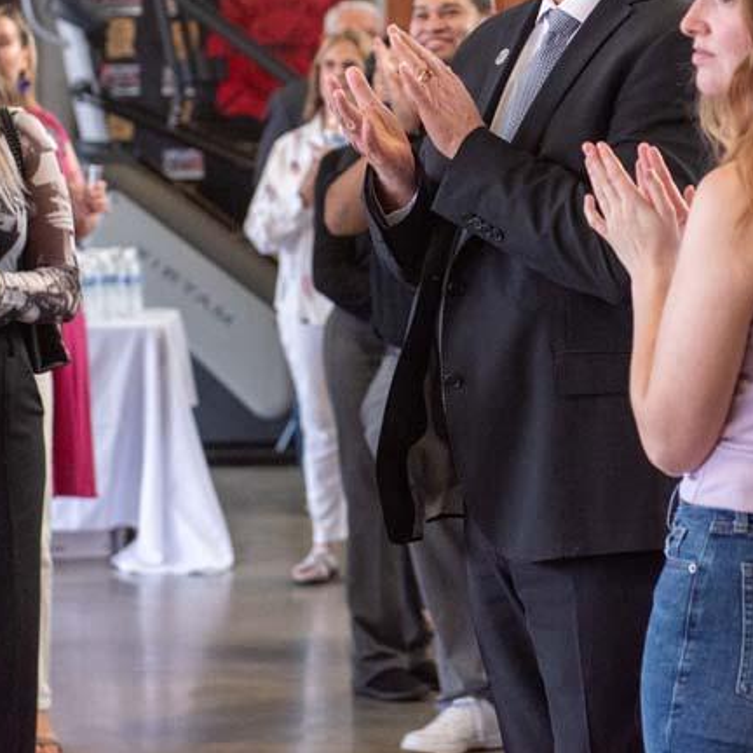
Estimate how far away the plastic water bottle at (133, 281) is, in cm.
786.3
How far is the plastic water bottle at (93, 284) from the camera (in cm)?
774.2
